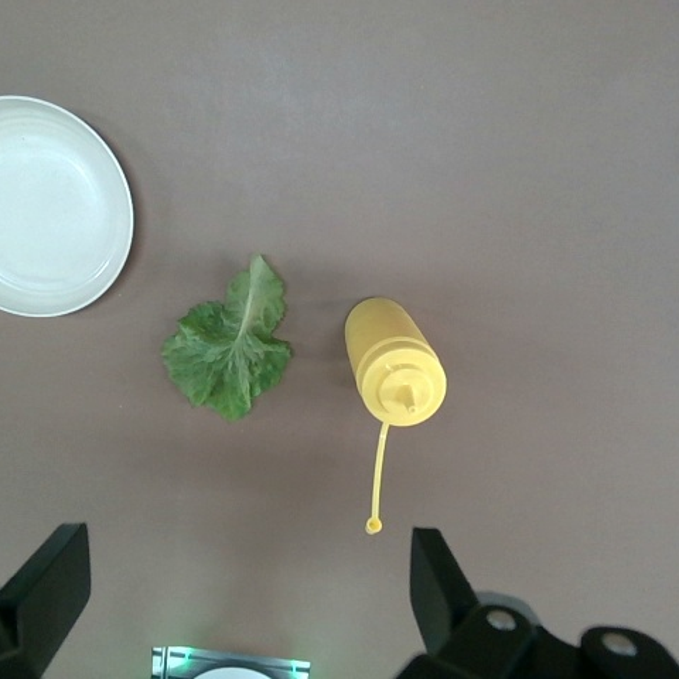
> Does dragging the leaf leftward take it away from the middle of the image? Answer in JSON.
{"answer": "yes"}
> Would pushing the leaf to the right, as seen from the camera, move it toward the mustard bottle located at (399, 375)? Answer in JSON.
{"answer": "yes"}
